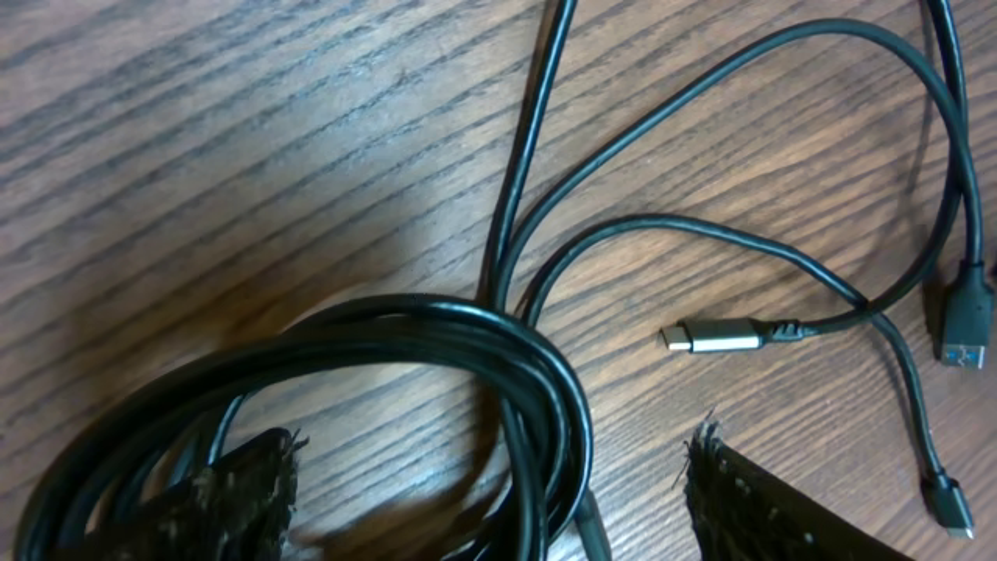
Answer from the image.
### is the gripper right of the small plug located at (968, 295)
No.

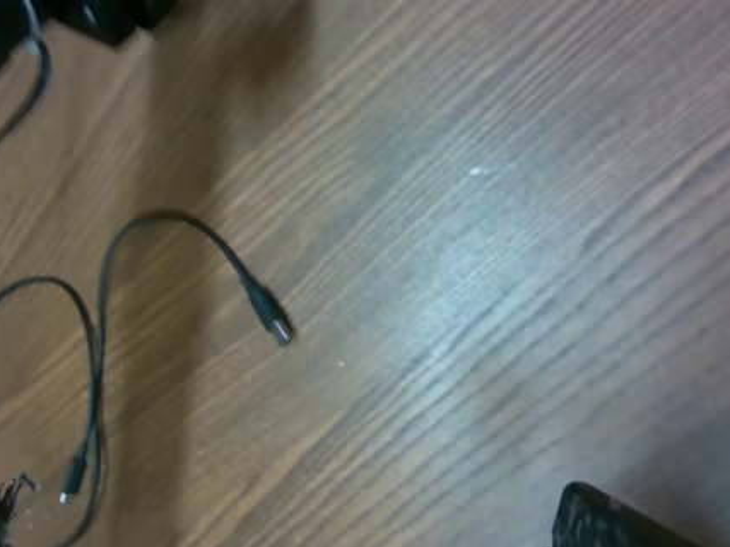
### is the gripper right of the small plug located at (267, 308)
Yes.

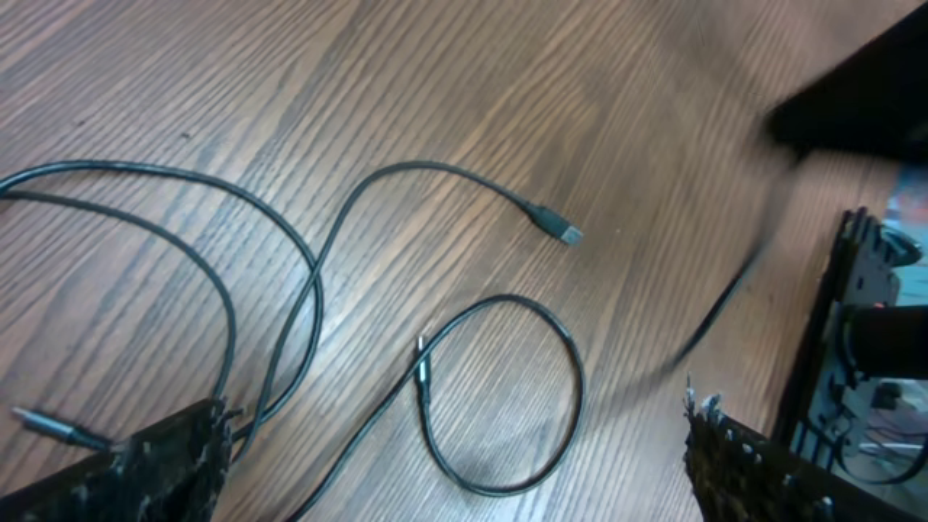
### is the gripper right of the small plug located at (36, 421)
Yes.

